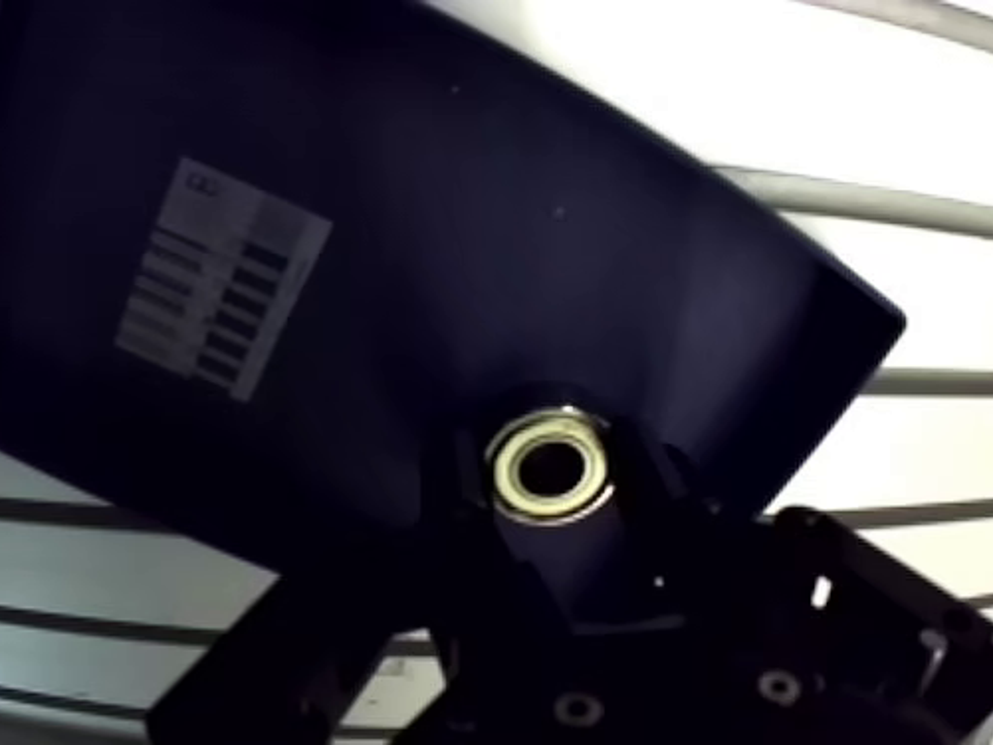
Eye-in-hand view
Judging by eye, the black tray is 15.8cm from the camera.
To fit around the white label, the fingers should spread 3.6cm.
The white label appears at a camera distance of 16.4cm.
